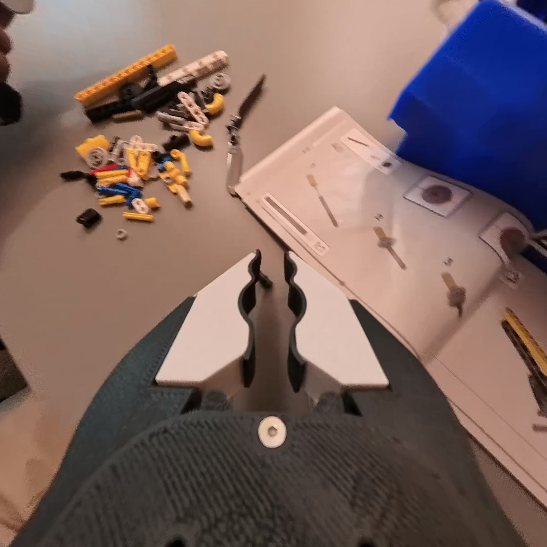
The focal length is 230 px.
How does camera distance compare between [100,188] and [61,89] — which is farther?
[61,89]

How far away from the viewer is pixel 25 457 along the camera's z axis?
0.608 feet

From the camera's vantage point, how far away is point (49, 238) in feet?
0.61

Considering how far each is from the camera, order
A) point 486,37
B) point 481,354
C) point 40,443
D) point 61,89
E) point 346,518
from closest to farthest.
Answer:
point 346,518 < point 486,37 < point 481,354 < point 40,443 < point 61,89

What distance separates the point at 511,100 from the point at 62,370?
31.7 centimetres

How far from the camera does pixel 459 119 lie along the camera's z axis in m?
0.14

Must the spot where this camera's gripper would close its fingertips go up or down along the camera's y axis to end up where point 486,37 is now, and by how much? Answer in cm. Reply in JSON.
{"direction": "up", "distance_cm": 9.6}

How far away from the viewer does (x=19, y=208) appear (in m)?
0.19

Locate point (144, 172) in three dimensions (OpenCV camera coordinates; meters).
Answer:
(-0.107, -0.084, 0.191)

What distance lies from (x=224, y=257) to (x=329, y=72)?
0.21m

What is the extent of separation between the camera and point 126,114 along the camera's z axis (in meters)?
0.21

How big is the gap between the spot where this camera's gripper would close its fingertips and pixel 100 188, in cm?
15.7

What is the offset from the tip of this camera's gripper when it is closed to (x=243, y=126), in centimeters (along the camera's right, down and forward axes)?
(-2.8, -12.0, 5.8)

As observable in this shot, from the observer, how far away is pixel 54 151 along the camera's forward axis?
20.7 cm

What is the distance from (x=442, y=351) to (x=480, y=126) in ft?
0.47

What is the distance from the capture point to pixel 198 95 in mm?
209

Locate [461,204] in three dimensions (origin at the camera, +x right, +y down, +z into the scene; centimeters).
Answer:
(13.4, -4.9, 16.3)

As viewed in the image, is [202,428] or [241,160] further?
[241,160]

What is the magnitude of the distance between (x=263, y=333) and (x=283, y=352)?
0.065 feet

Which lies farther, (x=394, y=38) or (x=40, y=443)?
(x=394, y=38)

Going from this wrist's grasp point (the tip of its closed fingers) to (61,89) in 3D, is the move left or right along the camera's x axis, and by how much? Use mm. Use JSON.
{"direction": "left", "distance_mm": 207}

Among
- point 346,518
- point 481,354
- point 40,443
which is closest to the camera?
point 346,518

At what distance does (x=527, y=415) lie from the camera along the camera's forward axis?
5.93 inches

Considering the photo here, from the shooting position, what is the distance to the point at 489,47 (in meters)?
0.11

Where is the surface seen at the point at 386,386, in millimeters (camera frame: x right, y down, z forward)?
(31, 31, 63)

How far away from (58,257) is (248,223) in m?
0.15

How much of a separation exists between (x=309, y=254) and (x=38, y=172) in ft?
0.81
